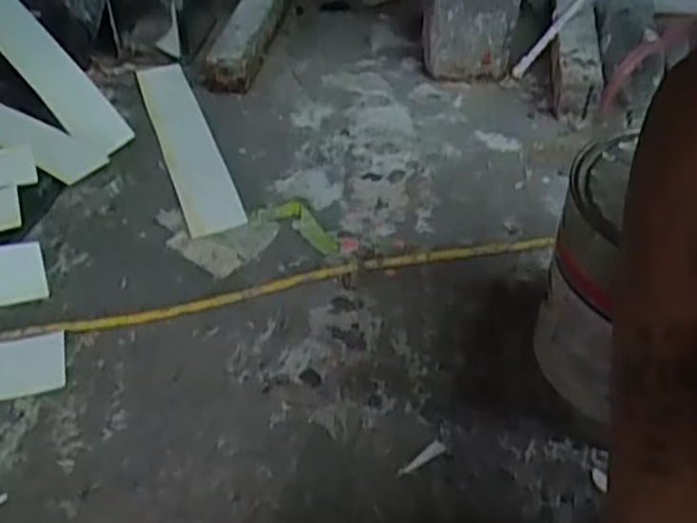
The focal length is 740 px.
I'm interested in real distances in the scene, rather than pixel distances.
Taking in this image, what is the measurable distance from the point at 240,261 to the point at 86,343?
0.17 metres

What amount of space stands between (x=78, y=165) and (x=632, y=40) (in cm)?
73.6

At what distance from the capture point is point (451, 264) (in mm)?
747

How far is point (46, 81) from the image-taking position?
89.2 centimetres

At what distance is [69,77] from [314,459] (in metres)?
0.58

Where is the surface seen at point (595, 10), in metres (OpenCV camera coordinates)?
(0.339, -0.343, 1.011)

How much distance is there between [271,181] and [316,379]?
278 millimetres

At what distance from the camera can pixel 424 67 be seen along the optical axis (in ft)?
3.33

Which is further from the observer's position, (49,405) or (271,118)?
(271,118)

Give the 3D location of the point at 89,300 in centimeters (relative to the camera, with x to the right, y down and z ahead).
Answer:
(-25.4, 3.9, 72.6)

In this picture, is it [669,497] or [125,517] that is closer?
[669,497]

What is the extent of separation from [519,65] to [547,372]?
0.53m

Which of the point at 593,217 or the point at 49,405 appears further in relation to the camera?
the point at 49,405

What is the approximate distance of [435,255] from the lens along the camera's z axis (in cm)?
75.1

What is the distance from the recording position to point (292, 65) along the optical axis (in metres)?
1.04

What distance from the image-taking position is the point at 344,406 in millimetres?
623

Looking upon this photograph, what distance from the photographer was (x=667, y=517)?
24.9cm

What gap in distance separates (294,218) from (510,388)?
30.3 cm

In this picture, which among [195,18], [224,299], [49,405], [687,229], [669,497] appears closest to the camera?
[669,497]

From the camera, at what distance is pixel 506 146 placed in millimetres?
884

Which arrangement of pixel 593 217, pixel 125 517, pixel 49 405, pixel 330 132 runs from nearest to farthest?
pixel 593 217, pixel 125 517, pixel 49 405, pixel 330 132

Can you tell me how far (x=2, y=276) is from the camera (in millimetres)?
729

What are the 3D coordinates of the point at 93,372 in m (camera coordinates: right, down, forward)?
(-0.227, 0.099, 0.657)
